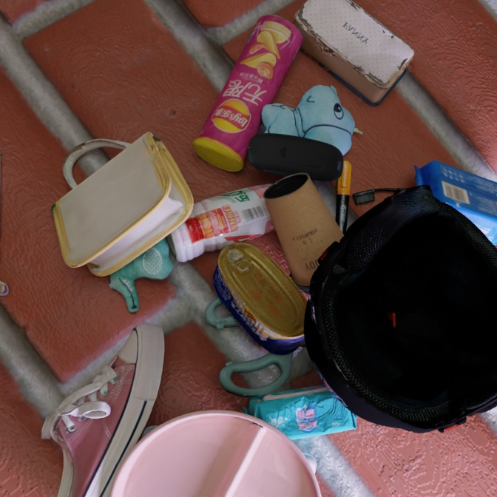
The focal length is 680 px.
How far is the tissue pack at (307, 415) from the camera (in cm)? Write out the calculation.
Edges: (244, 410), (356, 427)
Actual span across the view ≈ 13.3 cm
Apparent span = √((356 − 244)² + (427 − 410)²) = 113 px
Depth = focal length × actual span / apparent span = 680 × 13.3 / 113 = 80.0 cm
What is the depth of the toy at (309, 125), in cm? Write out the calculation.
Edges: (259, 133), (362, 132)
Actual span across the view ≈ 13.9 cm
Apparent span = √((362 − 259)² + (133 − 132)²) = 103 px
Depth = focal length × actual span / apparent span = 680 × 13.9 / 103 = 91.8 cm
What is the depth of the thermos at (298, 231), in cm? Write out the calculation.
Edges: (271, 186), (307, 289)
Actual span across the view ≈ 13.6 cm
Apparent span = √((307 − 271)² + (289 − 186)²) = 109 px
Depth = focal length × actual span / apparent span = 680 × 13.6 / 109 = 84.8 cm
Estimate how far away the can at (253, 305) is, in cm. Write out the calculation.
Edges: (218, 255), (303, 341)
Actual span across the view ≈ 14.8 cm
Apparent span = √((303 − 218)² + (341 − 255)²) = 121 px
Depth = focal length × actual span / apparent span = 680 × 14.8 / 121 = 83.2 cm
